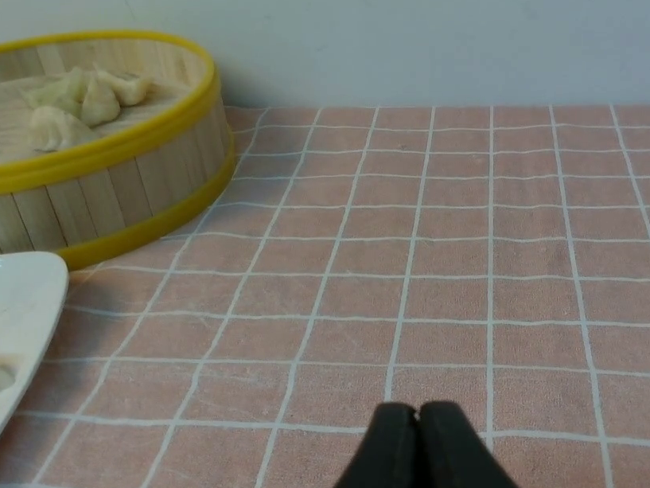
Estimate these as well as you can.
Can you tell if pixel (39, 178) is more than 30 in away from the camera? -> No.
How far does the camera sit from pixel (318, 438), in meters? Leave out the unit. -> 0.307
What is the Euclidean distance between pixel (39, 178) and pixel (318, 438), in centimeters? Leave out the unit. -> 22.4
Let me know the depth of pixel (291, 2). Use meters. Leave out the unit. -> 0.575
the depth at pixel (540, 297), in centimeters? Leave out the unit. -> 36.0
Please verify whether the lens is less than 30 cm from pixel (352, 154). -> No.
